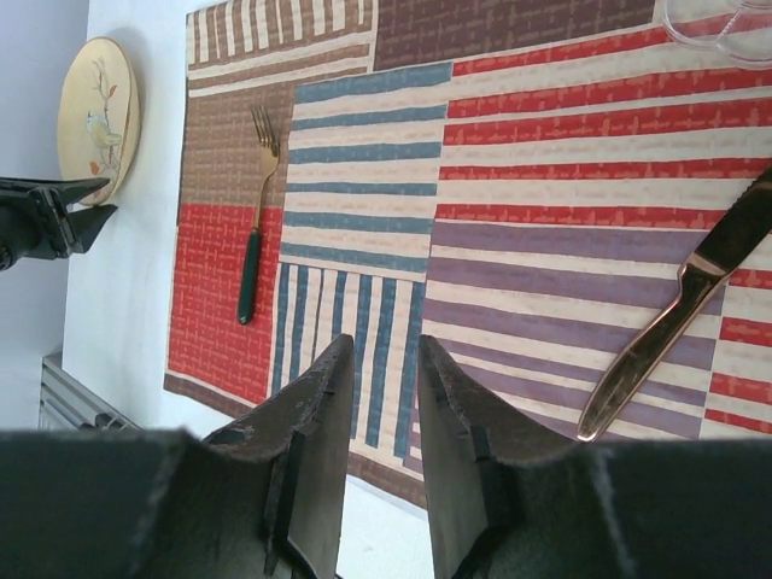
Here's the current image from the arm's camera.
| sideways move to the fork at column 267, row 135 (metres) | 0.10 left |
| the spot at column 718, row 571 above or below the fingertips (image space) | below |
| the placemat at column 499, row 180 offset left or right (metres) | 0.07 right |
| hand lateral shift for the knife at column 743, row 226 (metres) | 0.17 right |
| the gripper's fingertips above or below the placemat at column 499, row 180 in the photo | below |
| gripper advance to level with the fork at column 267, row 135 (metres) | 0.28 |
